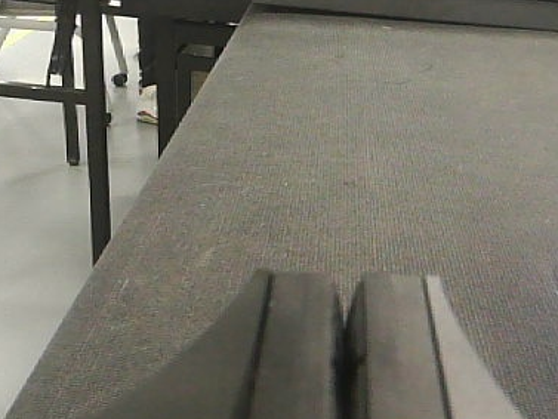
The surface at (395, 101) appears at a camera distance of 66.6 cm.
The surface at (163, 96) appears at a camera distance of 139.2 cm.
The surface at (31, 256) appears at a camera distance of 175.5 cm.
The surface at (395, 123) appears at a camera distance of 61.6 cm.
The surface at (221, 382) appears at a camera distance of 8.3 cm.
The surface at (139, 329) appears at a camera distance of 34.0 cm.
